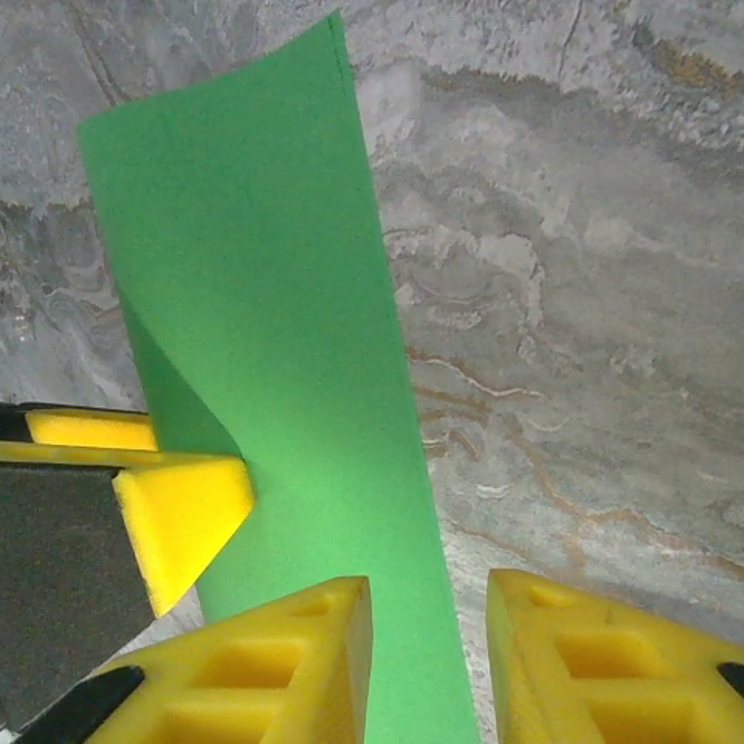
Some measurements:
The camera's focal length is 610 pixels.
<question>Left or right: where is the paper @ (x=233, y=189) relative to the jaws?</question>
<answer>Hmm, left.</answer>
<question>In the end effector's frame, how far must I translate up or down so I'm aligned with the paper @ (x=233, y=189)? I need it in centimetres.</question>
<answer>Move 4.9 cm up.</answer>
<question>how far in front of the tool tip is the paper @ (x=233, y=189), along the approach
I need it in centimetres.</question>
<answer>Roughly 8.8 cm ahead of the tips.</answer>
